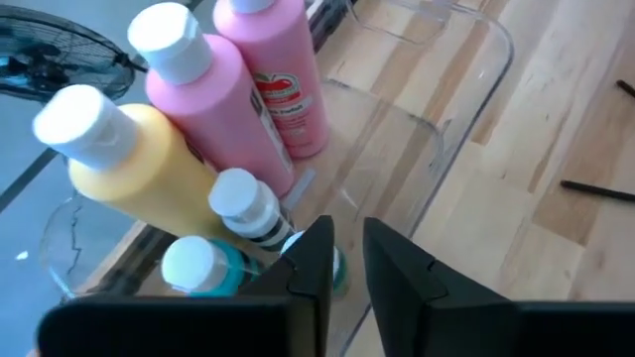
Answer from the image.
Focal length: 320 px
- camera to the pink bottle near x=201, y=90 distance pls
- The camera is 5.8 in from the pink bottle near x=201, y=90.
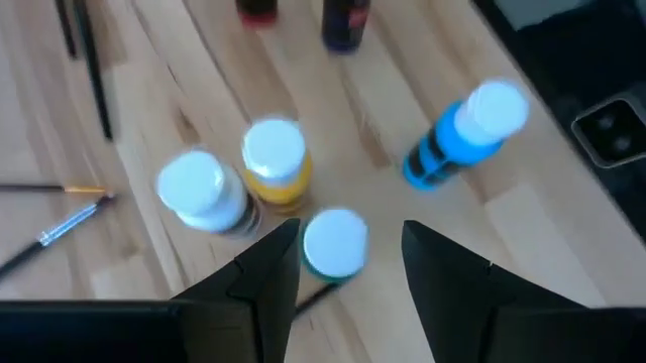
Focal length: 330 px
- camera to the yellow bottle near x=277, y=156 distance pls
- The camera is 5.5 in from the yellow bottle near x=277, y=156.
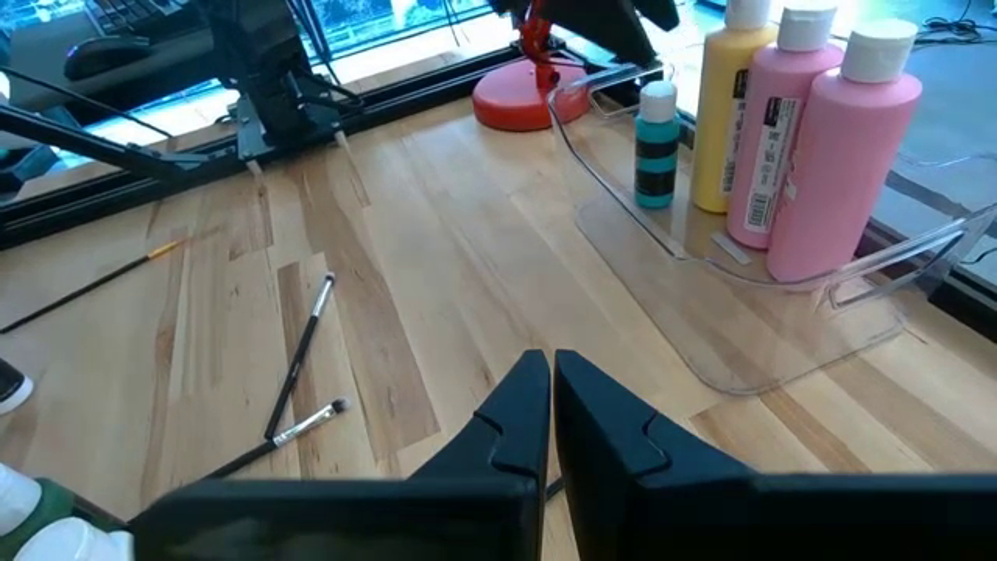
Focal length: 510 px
- camera to the yellow bottle near x=745, y=33 distance pls
- The camera is 12.6 in from the yellow bottle near x=745, y=33.
